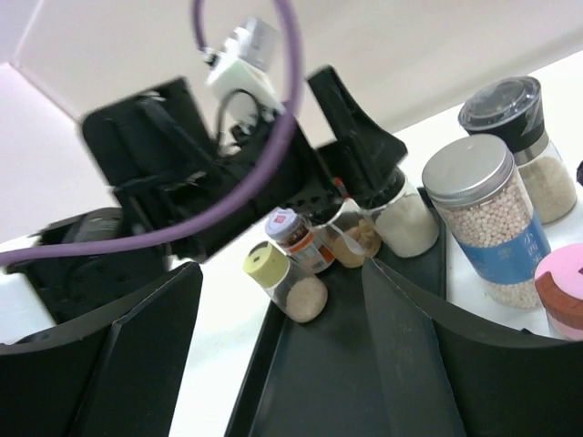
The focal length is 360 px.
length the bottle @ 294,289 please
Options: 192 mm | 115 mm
115 mm
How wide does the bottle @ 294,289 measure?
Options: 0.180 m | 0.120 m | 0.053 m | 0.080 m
0.053 m
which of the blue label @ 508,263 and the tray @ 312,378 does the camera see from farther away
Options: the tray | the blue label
the tray
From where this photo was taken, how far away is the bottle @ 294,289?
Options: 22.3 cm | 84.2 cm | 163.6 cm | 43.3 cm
43.3 cm
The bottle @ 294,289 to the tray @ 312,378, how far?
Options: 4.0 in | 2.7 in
4.0 in
